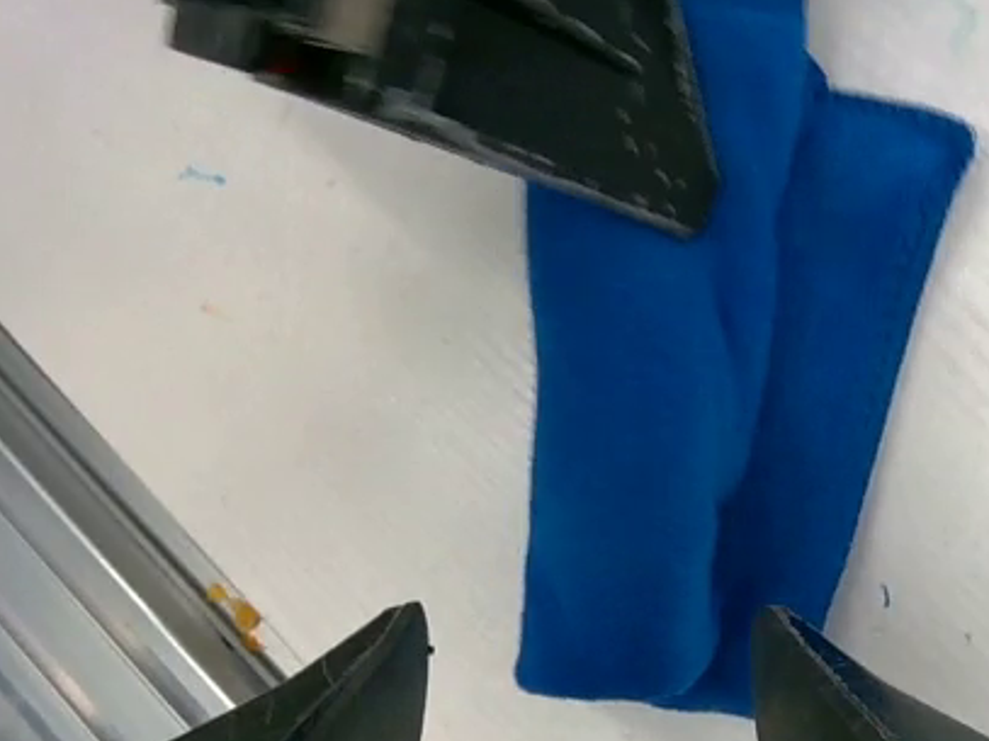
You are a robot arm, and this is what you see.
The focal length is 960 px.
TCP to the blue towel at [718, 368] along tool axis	6.6 cm
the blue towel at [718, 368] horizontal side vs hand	right
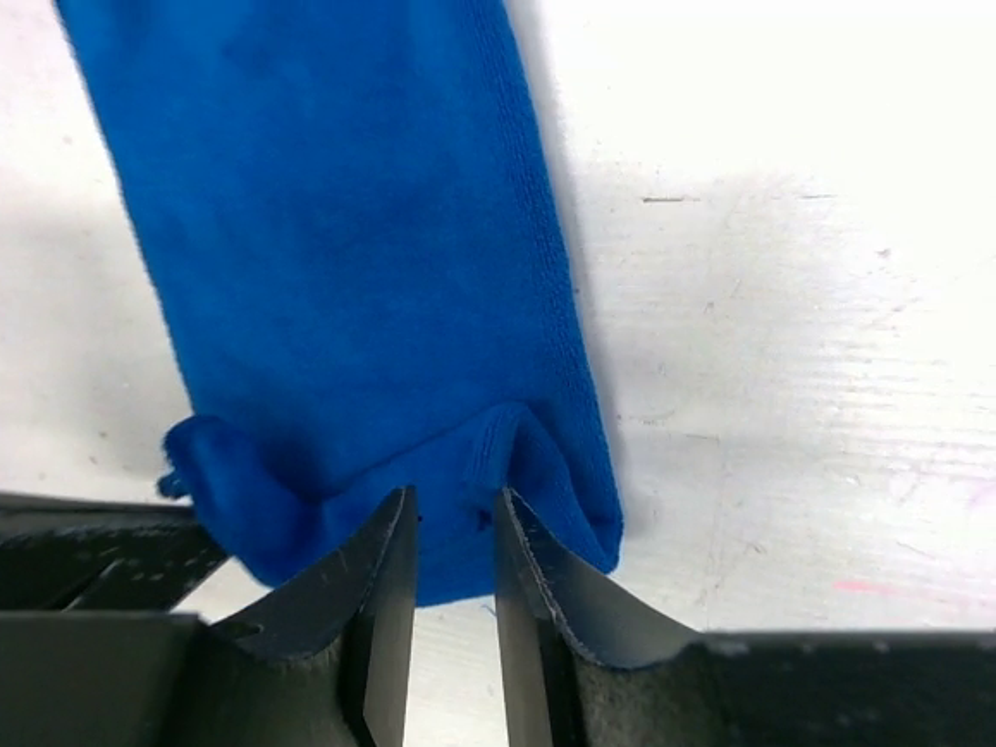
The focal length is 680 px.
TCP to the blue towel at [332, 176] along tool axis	9.7 cm
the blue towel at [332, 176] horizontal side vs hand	left
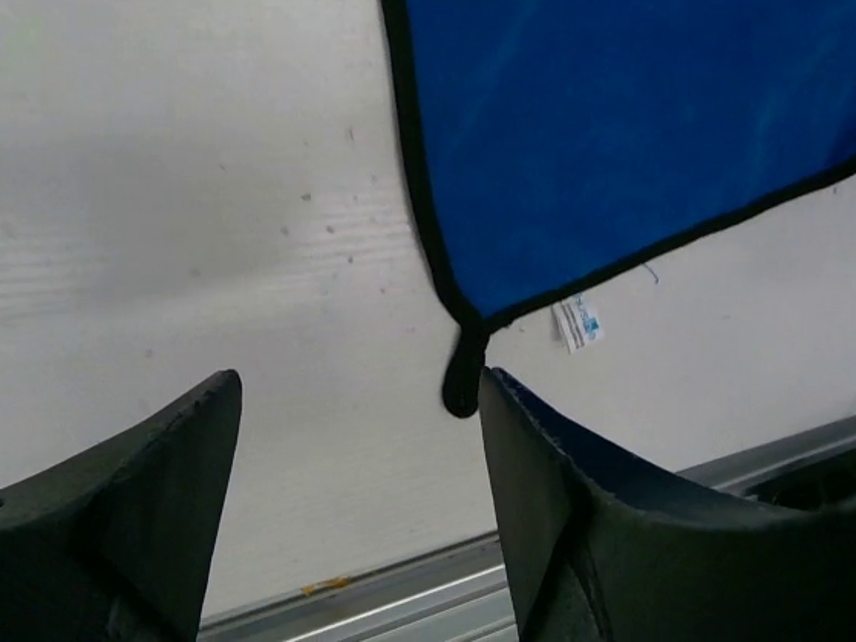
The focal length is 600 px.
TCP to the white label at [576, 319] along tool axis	10.1 cm
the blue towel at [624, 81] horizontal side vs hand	right
